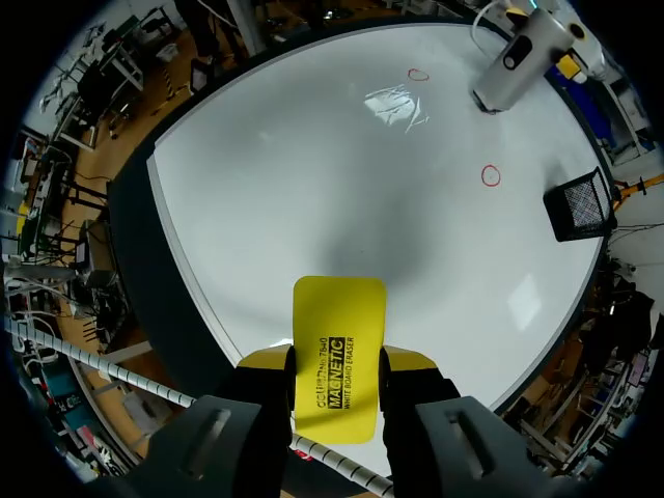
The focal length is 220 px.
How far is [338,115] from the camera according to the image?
0.208 metres

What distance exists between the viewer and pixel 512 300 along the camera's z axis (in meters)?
0.190

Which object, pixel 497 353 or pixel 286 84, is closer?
pixel 497 353

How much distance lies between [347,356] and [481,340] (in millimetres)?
183

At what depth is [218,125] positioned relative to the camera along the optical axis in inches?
8.34

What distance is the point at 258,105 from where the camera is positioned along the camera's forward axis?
0.695ft

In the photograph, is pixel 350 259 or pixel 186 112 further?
pixel 186 112

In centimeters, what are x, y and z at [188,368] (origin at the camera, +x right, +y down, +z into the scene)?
(-18.0, 13.9, 19.2)

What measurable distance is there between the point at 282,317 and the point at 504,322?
0.244 m

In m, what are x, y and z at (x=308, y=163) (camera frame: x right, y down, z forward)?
(-0.029, -0.090, 0.204)

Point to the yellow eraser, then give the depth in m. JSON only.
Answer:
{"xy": [338, 352], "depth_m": 0.100}

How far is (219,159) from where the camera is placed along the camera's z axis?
20.8 centimetres

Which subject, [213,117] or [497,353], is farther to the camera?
[213,117]

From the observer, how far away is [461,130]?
0.671 feet

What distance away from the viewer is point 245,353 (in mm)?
193

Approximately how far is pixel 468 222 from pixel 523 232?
0.091m

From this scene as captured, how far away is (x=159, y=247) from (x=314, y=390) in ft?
0.807

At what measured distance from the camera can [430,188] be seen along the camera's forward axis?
0.200 metres
